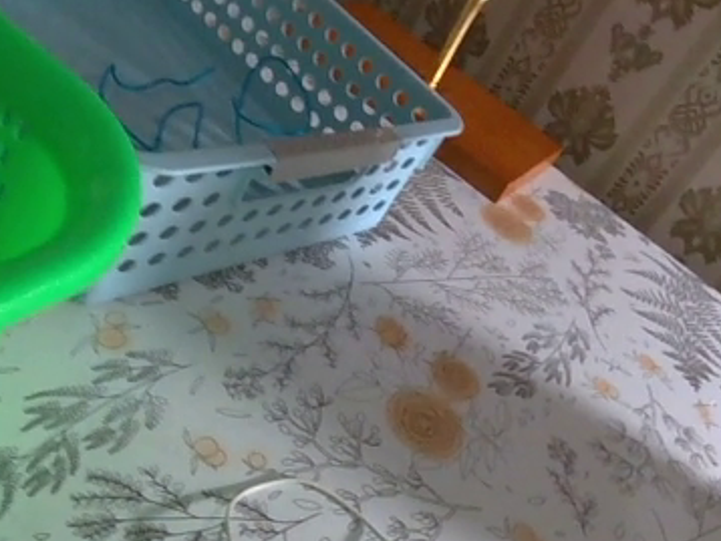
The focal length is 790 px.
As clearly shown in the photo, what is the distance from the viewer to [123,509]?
260 millimetres

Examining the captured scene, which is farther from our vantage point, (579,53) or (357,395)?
(579,53)

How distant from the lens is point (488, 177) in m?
0.548

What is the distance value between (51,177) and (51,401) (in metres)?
0.084

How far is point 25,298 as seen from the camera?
185 mm

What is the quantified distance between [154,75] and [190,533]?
11.50 inches

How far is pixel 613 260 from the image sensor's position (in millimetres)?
565

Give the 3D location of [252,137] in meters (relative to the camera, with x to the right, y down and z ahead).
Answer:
(-0.062, -0.076, 0.458)

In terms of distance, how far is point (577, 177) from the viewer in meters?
0.705

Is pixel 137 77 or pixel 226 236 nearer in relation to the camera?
pixel 226 236

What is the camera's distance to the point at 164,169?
0.868 feet

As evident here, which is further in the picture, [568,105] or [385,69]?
[568,105]

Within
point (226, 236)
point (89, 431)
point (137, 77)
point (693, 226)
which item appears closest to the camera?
point (89, 431)

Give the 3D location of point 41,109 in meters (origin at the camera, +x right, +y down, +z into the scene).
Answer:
(-0.100, -0.050, 0.250)

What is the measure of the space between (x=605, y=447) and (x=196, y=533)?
0.227m

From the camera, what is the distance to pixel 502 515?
1.092ft

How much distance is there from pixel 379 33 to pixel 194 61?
19.9 cm

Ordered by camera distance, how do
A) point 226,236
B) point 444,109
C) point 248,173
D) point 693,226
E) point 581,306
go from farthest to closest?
1. point 693,226
2. point 581,306
3. point 444,109
4. point 226,236
5. point 248,173

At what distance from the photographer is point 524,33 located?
2.258ft

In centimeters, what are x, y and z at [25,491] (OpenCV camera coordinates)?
(-10.8, 7.2, 25.0)

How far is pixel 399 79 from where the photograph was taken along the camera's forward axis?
42.7 cm

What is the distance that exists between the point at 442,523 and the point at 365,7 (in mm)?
478

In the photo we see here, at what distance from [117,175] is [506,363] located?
249mm
